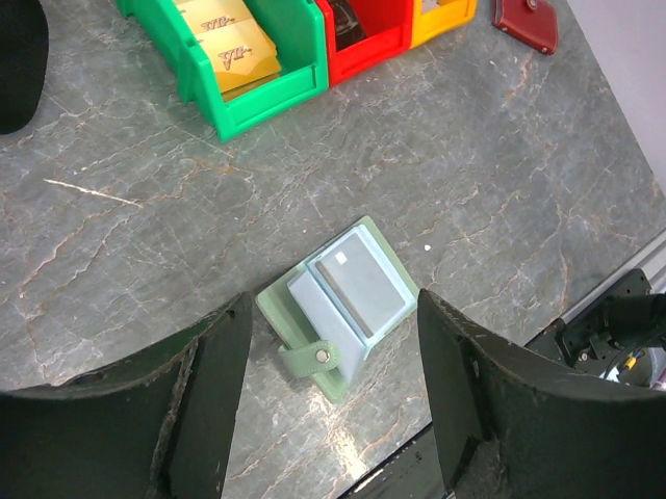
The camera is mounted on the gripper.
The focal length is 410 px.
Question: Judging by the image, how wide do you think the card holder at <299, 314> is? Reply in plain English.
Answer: It measures about 102 mm.

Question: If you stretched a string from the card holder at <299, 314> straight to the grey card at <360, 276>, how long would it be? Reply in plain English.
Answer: About 74 mm apart.

